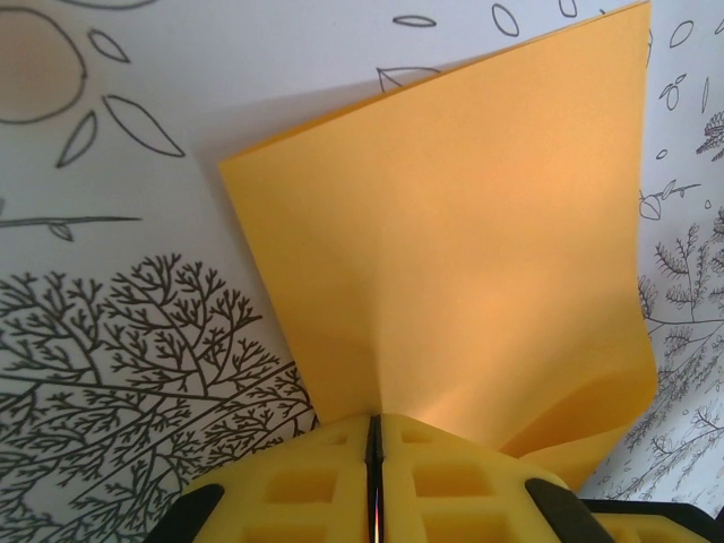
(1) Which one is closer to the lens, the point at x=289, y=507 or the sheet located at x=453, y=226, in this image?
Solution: The point at x=289, y=507 is in front.
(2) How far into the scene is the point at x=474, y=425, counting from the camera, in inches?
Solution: I'd say 4 inches.
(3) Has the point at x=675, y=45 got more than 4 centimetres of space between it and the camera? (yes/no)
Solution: Yes.
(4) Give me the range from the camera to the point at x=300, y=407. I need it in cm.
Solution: About 8 centimetres from the camera.
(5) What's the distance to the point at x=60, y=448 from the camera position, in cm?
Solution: Close to 6 centimetres.
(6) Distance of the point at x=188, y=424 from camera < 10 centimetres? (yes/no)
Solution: Yes.
